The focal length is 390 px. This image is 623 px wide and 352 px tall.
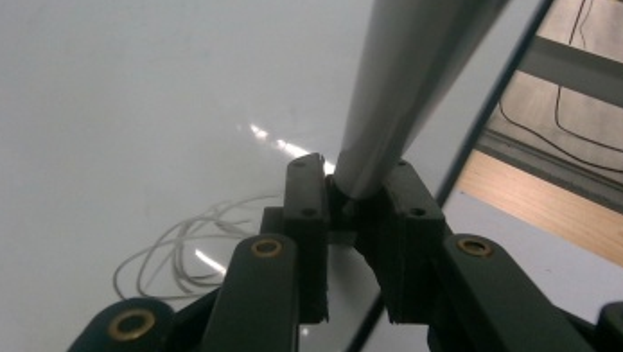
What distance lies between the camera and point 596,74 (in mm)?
1371

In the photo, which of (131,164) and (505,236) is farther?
(505,236)

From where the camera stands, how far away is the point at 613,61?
1331 millimetres

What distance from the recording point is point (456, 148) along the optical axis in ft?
0.388

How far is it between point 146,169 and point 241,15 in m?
0.073

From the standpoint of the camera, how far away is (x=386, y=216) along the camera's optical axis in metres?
0.087

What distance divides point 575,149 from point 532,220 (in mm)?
1546

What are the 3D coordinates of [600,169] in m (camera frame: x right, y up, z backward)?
(1.136, 0.025, -1.520)

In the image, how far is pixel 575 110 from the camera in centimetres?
183.7

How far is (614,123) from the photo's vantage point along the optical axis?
5.879 feet

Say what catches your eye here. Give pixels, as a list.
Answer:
- grey marker (426, 49)

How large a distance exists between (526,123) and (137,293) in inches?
73.93

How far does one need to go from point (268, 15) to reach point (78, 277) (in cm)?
12.3

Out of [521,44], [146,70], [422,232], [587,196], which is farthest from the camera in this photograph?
[587,196]

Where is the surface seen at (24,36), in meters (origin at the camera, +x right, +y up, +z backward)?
(-0.141, 0.069, -0.189)

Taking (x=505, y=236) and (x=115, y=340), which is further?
(x=505, y=236)

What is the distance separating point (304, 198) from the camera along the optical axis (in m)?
0.087

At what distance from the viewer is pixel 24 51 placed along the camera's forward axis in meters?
0.186
